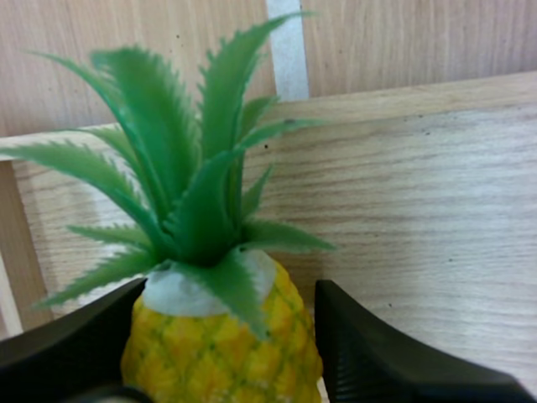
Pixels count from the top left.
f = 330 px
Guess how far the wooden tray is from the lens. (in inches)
4.4

